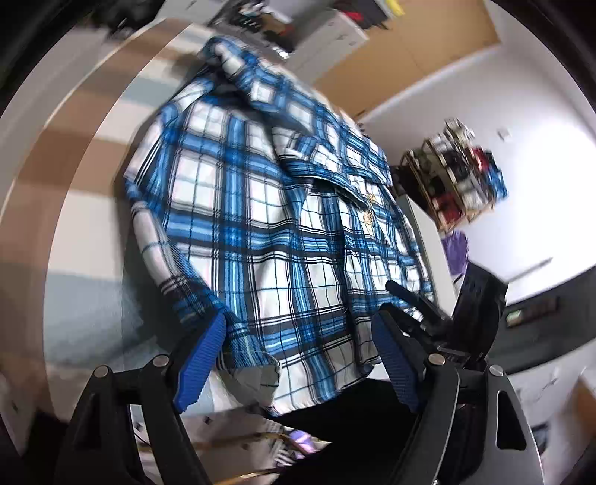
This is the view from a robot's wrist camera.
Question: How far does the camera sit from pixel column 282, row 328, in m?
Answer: 0.191 m

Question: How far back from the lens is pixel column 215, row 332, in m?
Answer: 0.099 m

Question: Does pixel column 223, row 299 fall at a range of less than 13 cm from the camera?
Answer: nope

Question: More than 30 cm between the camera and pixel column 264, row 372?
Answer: nope

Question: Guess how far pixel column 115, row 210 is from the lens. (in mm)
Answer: 129 mm

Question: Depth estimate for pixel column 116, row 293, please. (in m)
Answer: 0.116 m

